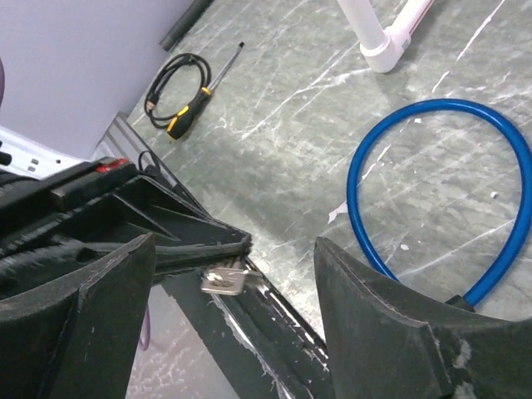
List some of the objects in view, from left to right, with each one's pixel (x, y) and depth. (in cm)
- black coiled cable: [152, 97], 70.2 cm
- yellow black screwdriver: [184, 118], 60.5 cm
- white pipe stand: [381, 49], 39.6 cm

